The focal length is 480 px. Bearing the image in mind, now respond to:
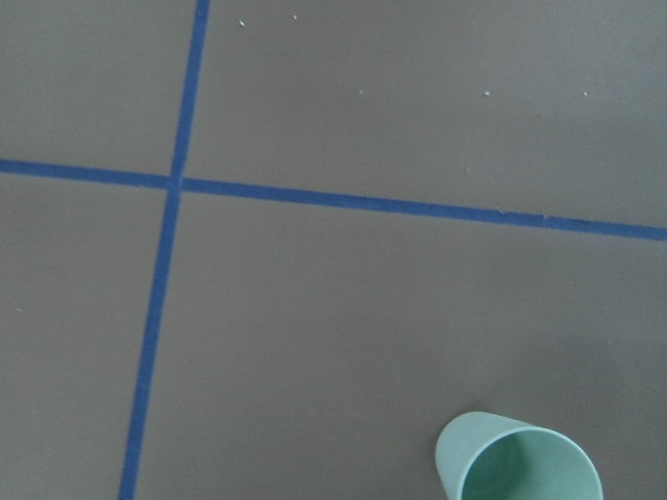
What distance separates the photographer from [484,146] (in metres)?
0.354

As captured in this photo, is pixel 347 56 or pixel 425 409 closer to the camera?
pixel 425 409

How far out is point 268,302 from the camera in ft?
1.093

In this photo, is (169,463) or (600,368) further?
(600,368)

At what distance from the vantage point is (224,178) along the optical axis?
34.2 centimetres

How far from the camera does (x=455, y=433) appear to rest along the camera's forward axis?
30.2 centimetres

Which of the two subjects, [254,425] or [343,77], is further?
[343,77]

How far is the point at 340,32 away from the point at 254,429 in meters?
0.290

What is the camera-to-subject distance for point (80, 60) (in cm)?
34.9

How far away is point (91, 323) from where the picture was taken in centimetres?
32.8

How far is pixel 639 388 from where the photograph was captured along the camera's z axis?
1.115 feet

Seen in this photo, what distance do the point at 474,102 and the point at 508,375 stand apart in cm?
19.8

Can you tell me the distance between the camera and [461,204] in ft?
1.140

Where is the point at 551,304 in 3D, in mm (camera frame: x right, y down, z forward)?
(155, 37, 343)

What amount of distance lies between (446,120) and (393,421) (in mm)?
217

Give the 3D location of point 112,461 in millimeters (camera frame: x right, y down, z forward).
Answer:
(-146, 138, 318)

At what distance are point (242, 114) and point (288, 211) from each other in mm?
79

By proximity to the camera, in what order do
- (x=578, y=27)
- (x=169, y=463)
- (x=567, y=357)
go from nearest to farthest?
(x=169, y=463) < (x=567, y=357) < (x=578, y=27)

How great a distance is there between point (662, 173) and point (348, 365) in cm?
27.3

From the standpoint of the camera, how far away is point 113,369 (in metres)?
0.325

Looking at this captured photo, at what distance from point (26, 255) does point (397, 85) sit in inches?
11.33

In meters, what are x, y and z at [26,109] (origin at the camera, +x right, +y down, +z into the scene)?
(-0.218, -0.101, 0.343)

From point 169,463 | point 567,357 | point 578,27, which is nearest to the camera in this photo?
point 169,463
